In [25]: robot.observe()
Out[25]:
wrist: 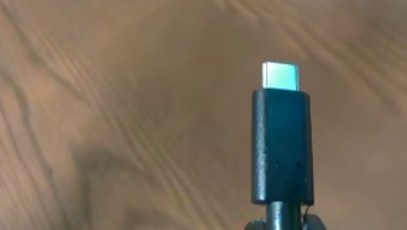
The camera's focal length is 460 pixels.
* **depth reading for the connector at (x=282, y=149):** 9 centimeters
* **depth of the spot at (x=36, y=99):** 56 centimeters
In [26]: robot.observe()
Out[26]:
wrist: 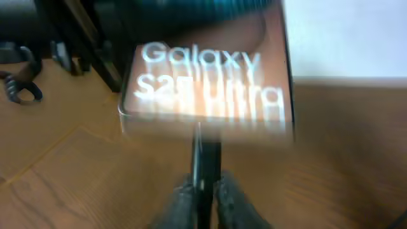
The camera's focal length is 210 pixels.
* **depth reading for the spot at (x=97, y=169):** 56 centimeters
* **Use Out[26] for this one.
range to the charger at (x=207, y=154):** 9 centimeters
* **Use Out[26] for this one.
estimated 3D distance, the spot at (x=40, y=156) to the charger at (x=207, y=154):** 87 centimeters
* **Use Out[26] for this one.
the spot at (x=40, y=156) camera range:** 73 centimeters
